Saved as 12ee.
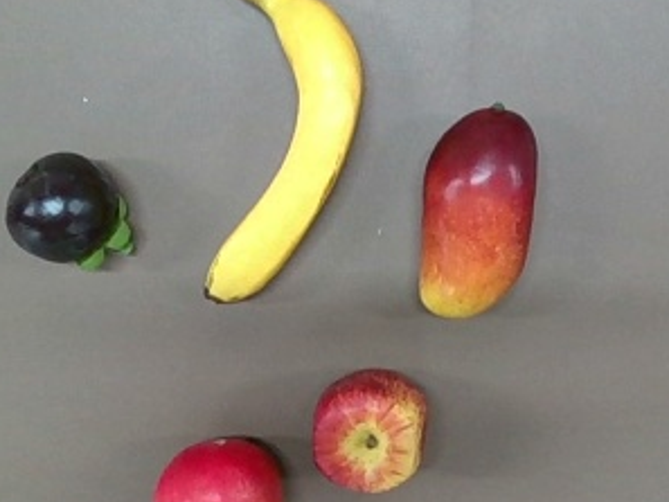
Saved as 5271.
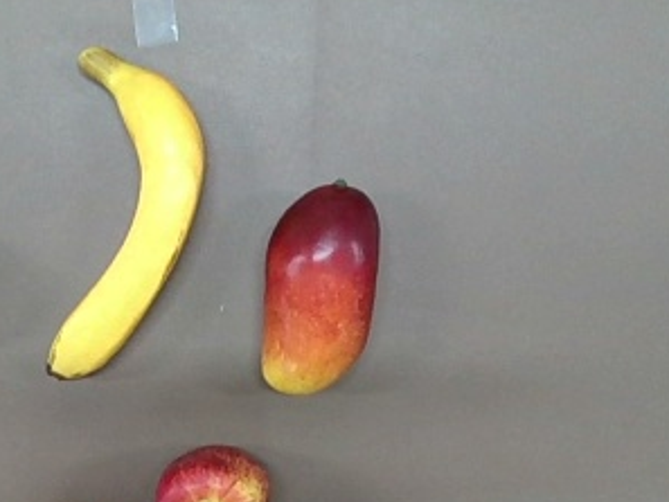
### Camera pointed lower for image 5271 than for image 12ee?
No.

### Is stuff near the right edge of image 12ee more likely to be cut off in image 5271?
No.

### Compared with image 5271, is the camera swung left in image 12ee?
Yes.

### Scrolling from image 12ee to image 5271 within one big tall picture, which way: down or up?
Up.

